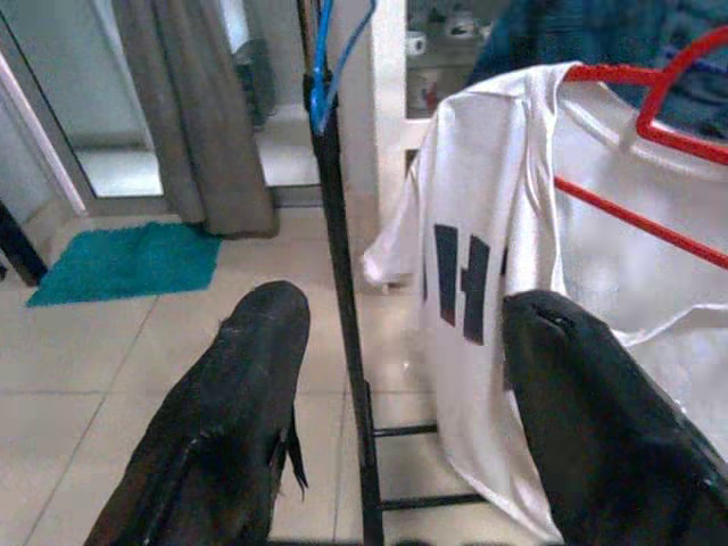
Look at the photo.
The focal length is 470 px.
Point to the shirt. column 488, row 262
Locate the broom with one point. I can't tell, because I don't see any broom.
